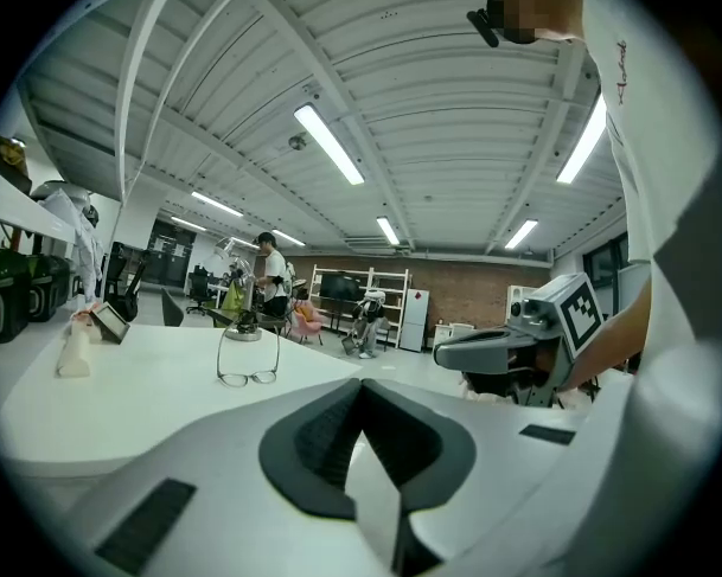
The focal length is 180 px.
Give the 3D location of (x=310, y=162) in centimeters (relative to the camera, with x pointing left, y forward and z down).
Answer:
(75.8, 230.3, -189.4)

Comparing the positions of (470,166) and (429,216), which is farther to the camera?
(429,216)

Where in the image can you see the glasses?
(263, 377)

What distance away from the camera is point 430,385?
2.206 metres

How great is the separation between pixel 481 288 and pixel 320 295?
4337 mm

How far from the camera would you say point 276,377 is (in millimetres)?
389

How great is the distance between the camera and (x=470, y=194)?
8.037ft

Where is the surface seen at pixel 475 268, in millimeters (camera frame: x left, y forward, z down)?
(-3036, 4255, -531)

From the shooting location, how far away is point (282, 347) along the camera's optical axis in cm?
62.8

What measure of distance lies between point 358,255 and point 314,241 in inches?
54.76

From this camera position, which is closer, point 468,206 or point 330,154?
point 330,154

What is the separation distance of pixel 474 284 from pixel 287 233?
5.301 meters

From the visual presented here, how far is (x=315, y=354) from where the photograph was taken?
0.627 meters

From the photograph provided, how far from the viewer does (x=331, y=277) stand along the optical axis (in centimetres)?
501.3

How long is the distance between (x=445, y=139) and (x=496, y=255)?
11.740 feet

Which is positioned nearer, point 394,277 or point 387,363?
point 387,363

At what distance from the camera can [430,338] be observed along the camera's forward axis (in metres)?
4.283

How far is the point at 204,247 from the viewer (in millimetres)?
4060
